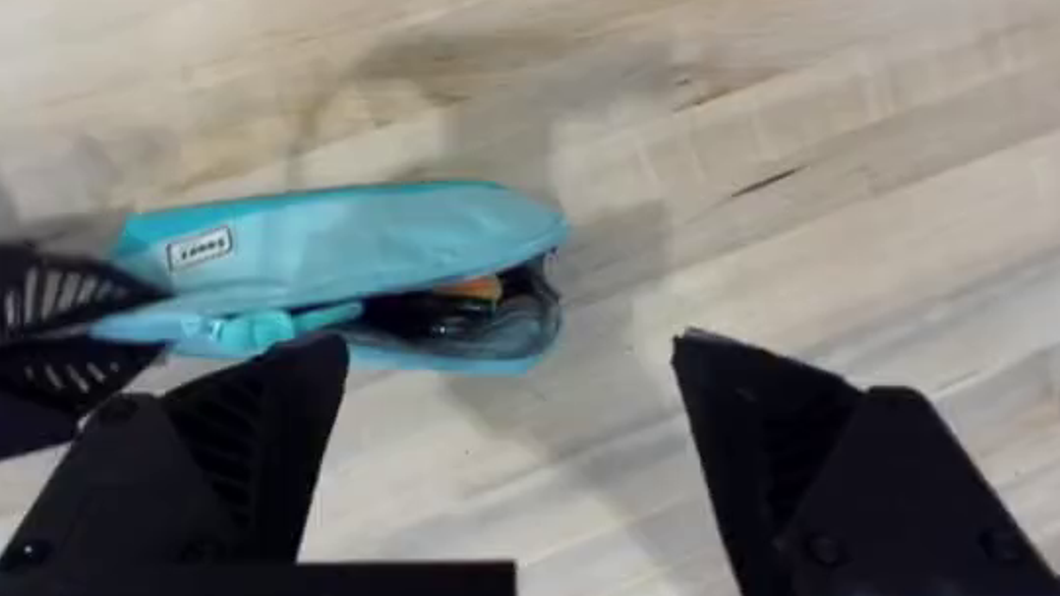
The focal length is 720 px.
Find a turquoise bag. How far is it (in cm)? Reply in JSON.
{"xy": [274, 266], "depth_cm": 33.6}
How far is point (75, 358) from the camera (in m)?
0.30
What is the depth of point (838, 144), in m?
0.45
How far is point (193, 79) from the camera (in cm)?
38.2
